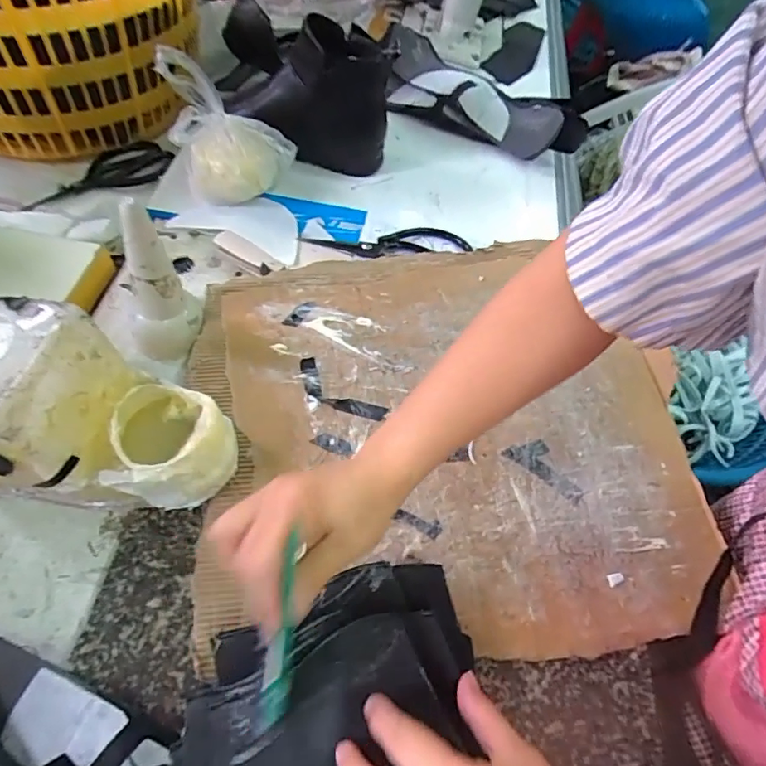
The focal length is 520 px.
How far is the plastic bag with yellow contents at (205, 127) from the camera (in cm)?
58.1
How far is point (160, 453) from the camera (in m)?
0.355
